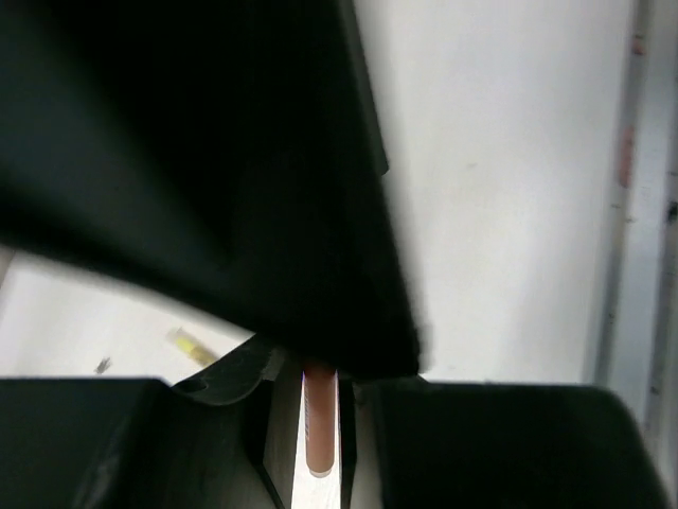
Q1. From this vantage point, how far off is the spot at pixel 655,331? In inches, please.
A1. The depth is 9.9 inches.

Q2. From this vantage point, how far off is the spot at pixel 421,251? In inches, please.
A2. The depth is 12.6 inches.

Q3. From this vantage point, how far off is the spot at pixel 193,322? In inches, please.
A3. The depth is 15.6 inches.

